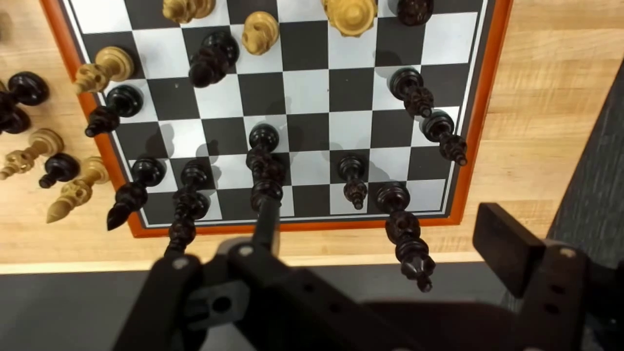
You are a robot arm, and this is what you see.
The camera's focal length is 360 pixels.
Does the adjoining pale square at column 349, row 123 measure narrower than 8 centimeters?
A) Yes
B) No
A
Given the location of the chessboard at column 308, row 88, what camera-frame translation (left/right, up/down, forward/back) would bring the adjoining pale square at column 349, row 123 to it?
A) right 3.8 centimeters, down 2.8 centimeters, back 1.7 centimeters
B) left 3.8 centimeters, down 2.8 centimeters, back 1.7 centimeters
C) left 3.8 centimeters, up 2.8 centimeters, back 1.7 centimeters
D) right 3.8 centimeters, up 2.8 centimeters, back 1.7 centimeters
C
